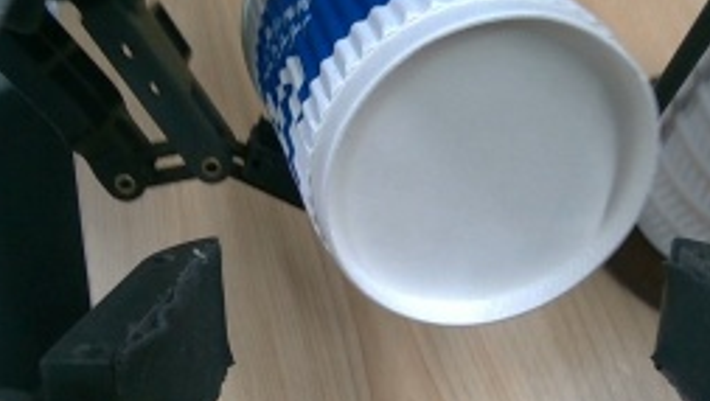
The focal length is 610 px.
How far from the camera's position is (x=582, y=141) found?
104 millimetres

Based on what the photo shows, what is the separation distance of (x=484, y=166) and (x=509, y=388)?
125 millimetres

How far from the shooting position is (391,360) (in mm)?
210

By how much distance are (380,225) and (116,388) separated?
0.178 feet

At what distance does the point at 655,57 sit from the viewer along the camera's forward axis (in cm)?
26.4

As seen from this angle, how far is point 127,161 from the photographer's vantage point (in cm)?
15.6

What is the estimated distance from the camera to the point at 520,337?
0.211 metres

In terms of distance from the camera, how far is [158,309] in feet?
0.245

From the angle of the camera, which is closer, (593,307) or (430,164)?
(430,164)

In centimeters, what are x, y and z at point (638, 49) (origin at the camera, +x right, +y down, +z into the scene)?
(12.6, -6.7, 26.7)

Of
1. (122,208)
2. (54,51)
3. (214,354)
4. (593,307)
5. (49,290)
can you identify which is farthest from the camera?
(49,290)

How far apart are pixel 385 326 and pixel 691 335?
0.140 metres

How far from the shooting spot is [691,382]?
83 mm

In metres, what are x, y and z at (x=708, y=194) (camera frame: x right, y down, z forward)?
(0.106, -0.002, 0.177)

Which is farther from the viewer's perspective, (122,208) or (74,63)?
(122,208)

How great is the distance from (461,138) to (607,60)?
2.6 cm

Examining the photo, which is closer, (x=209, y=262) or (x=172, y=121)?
(x=209, y=262)

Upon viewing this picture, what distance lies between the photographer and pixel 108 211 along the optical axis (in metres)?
0.244

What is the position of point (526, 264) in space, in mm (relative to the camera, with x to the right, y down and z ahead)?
(33, 12, 115)

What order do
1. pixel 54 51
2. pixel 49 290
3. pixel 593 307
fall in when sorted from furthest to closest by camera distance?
pixel 49 290
pixel 593 307
pixel 54 51

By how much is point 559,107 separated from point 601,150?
0.012m

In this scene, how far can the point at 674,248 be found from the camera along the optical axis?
0.089m
